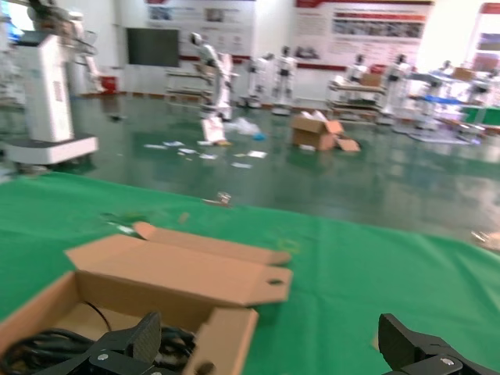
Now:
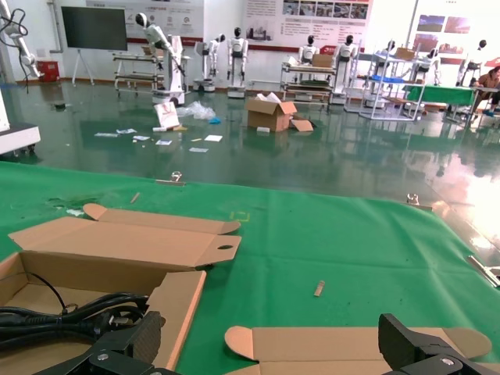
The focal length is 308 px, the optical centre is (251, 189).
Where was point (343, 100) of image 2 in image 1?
[391, 120]
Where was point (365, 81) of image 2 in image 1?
[416, 101]
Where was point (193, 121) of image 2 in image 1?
[237, 136]
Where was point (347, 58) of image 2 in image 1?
[397, 78]
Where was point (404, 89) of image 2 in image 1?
[460, 110]
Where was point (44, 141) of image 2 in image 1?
[100, 151]
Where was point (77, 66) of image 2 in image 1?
[134, 81]
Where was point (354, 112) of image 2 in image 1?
[403, 133]
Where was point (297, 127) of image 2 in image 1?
[342, 147]
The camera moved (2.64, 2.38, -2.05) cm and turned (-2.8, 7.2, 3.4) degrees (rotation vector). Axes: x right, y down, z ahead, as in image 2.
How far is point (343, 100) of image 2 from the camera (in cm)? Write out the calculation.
Same point in image 1: (391, 120)
Lens distortion: small
With the camera's turn undone = (391, 120) rotated by (2.8, -7.2, -3.4) degrees = (343, 101)
Shift in y = 101 − 100 = 1 px, too small to triangulate
Depth by eye ≈ 550.5 cm
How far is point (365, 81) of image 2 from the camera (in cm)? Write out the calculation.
Same point in image 1: (416, 101)
Lens distortion: small
With the camera's turn undone = (416, 101) rotated by (2.8, -7.2, -3.4) degrees = (366, 82)
Shift in x = 366 − 365 = 1 px, too small to triangulate
Depth by eye ≈ 528.1 cm
